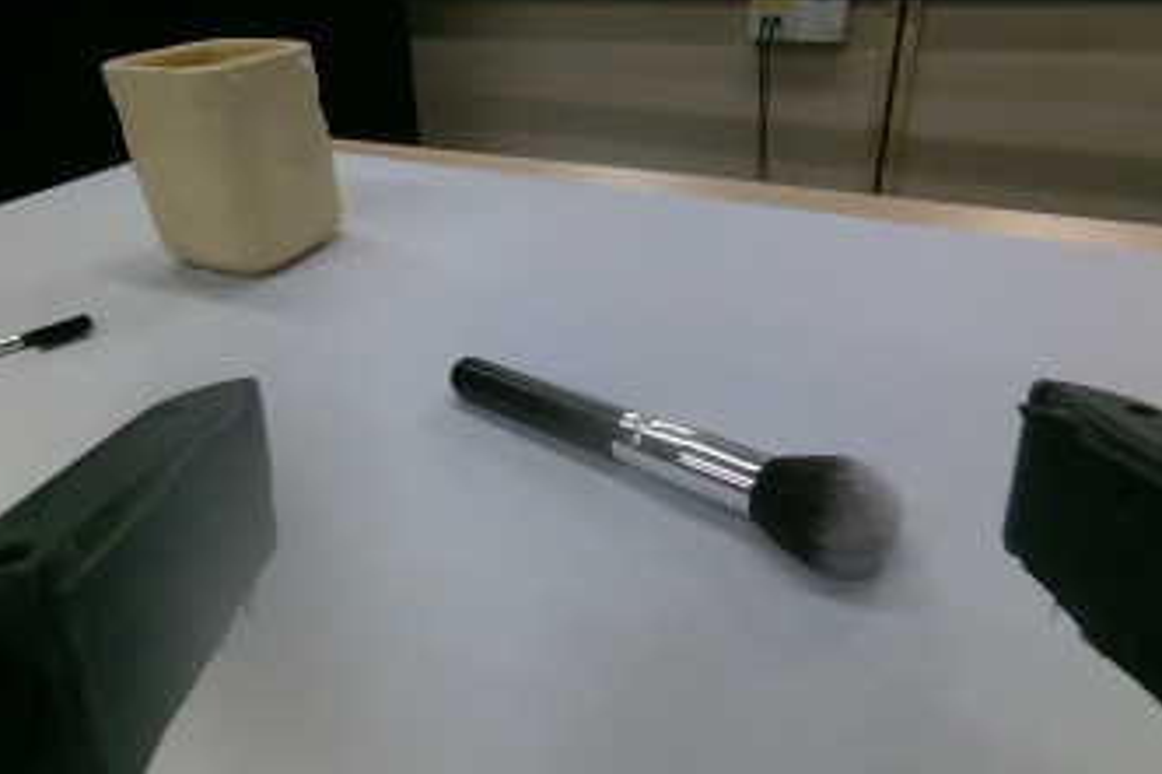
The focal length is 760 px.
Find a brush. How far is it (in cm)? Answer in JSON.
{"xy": [820, 502], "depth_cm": 20.3}
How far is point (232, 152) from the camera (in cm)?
37.1
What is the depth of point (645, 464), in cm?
24.4
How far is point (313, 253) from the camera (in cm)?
43.4
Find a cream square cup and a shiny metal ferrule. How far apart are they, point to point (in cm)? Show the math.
Cream square cup: pixel (211, 99), depth ~ 35.6 cm
Shiny metal ferrule: pixel (701, 464), depth ~ 23.3 cm
Difference in the image plane ~ 25.9 cm
Depth difference = 35.6 - 23.3 = 12.3 cm
Distance = sqrt(difference in the image plane**2 + depth difference**2) = sqrt(25.9**2 + 12.3**2) = 28.7 cm
